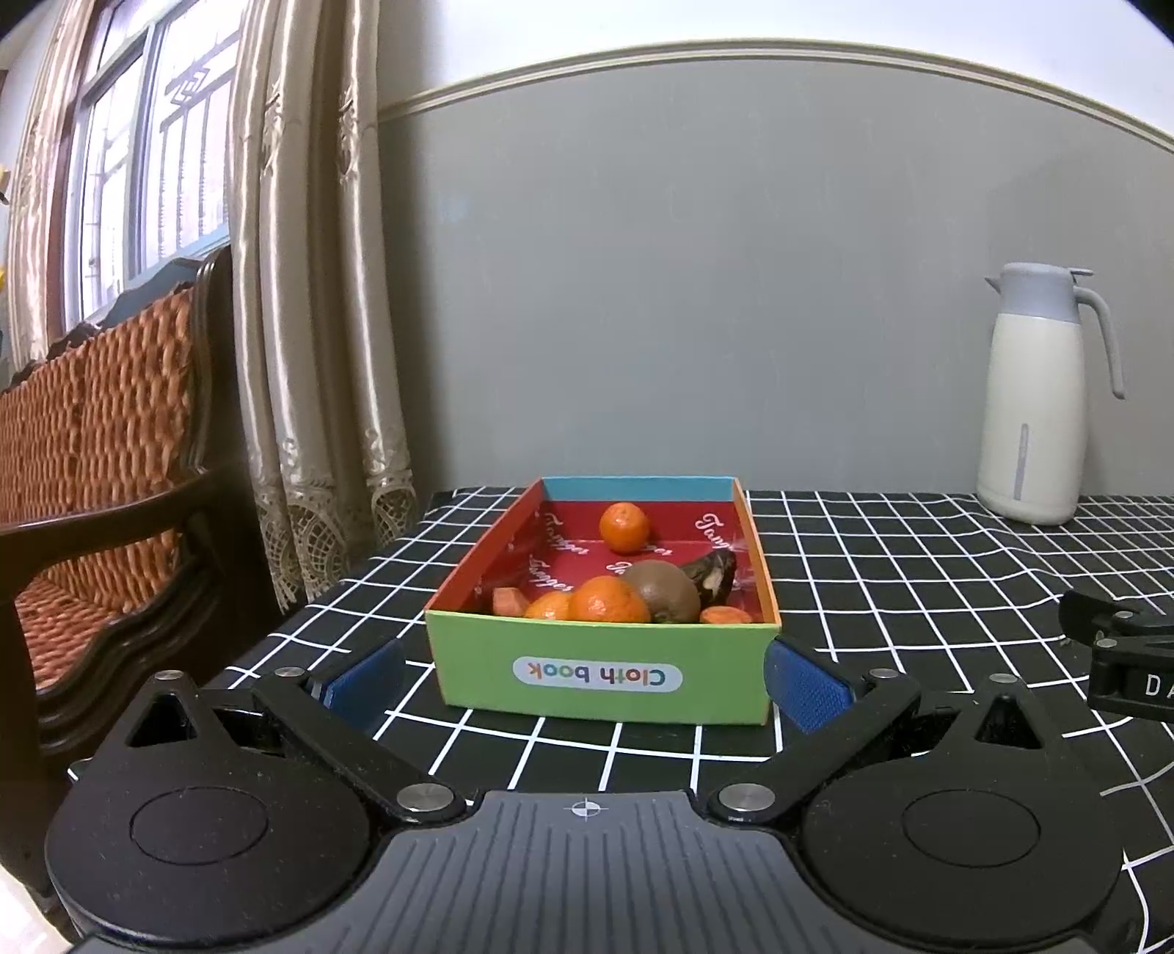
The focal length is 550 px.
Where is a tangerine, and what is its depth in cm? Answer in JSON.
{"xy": [605, 597], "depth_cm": 26.4}
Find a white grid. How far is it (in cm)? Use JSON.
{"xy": [931, 521], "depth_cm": 46.5}
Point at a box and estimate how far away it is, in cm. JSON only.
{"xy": [698, 674], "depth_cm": 23.1}
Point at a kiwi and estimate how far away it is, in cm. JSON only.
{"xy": [662, 584], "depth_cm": 30.0}
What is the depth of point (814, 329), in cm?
55.6
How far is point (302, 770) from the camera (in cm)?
6.0
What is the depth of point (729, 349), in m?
0.589
